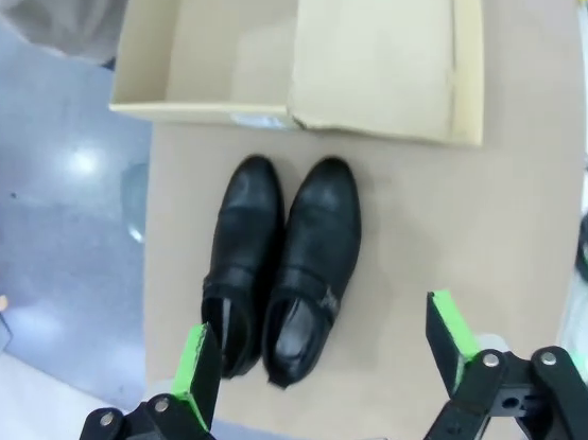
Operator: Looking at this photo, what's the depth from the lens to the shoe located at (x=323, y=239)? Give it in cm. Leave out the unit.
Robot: 42.0
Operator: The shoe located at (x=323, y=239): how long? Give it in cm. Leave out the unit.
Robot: 26.5
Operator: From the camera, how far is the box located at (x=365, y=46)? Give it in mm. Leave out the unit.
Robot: 364
